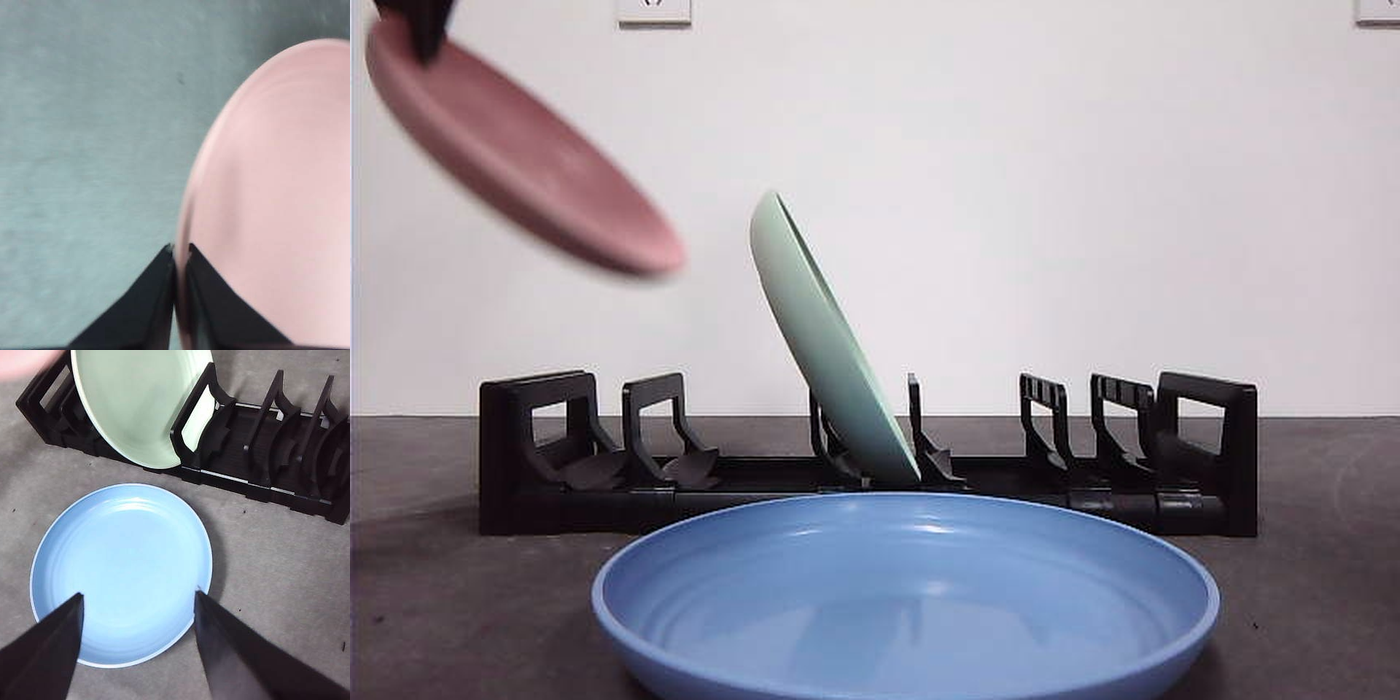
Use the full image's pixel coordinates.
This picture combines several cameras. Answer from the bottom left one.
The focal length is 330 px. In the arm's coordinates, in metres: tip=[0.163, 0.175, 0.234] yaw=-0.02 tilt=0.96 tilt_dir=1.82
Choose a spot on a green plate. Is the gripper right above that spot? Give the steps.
Green plate: pixel (139, 401)
Going straight down, the gripper lands at: (218, 672)
Offset right in the picture ≈ -0.043 m
Offset up in the picture ≈ 0.268 m
Picture right, in the arm's axes = (cos(yaw), sin(yaw)) = (cos(-0.02), sin(-0.02)) = (1.000, -0.020)
Picture up, in the arm's axes = (-sin(yaw), cos(yaw)) = (0.020, 1.000)
Move = offset right × picture right + offset up × picture up = -0.043 × (1.000, -0.020) + 0.268 × (0.020, 1.000) = (-0.038, 0.269) m
New position = tip + move = (0.163, 0.175) + (-0.038, 0.269) = (0.125, 0.444) m
Distance to move = √((-0.038)² + 0.269²) = 0.272 m
Lined up (within 0.02 m)? 0.272 ≥ 0.02, so no
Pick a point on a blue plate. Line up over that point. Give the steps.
Blue plate: pixel (119, 568)
Going straight down, the gripper lands at: (218, 672)
Offset right in the picture ≈ -0.093 m
Offset up in the picture ≈ 0.104 m
Picture right, in the arm's axes = (cos(yaw), sin(yaw)) = (cos(-0.02), sin(-0.02)) = (1.000, -0.020)
Picture up, in the arm's axes = (-sin(yaw), cos(yaw)) = (0.020, 1.000)
Move = offset right × picture right + offset up × picture up = -0.093 × (1.000, -0.020) + 0.104 × (0.020, 1.000) = (-0.091, 0.106) m
New position = tip + move = (0.163, 0.175) + (-0.091, 0.106) = (0.072, 0.281) m
Distance to move = √((-0.091)² + 0.106²) = 0.140 m
Lined up before moving (within 0.02 m)? 0.140 ≥ 0.02, so no
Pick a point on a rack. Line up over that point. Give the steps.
Rack: pixel (277, 446)
Going straight down, the gripper lands at: (218, 672)
Offset right in the picture ≈ 0.092 m
Offset up in the picture ≈ 0.223 m
Picture right, in the arm's axes = (cos(yaw), sin(yaw)) = (cos(-0.02), sin(-0.02)) = (1.000, -0.020)
Picture up, in the arm's axes = (-sin(yaw), cos(yaw)) = (0.020, 1.000)
Move = offset right × picture right + offset up × picture up = 0.092 × (1.000, -0.020) + 0.223 × (0.020, 1.000) = (0.096, 0.221) m
New position = tip + move = (0.163, 0.175) + (0.096, 0.221) = (0.259, 0.396) m
Distance to move = √(0.096² + 0.221²) = 0.241 m
Lined up before moving (within 0.02 m)? 0.241 ≥ 0.02, so no
